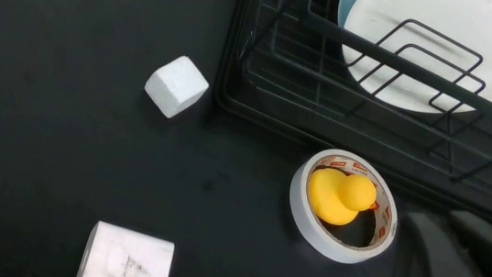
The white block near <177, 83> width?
0.045m.
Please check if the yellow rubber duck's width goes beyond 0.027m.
Yes.
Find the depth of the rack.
0.526m.
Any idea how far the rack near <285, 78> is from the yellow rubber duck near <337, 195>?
0.126m.
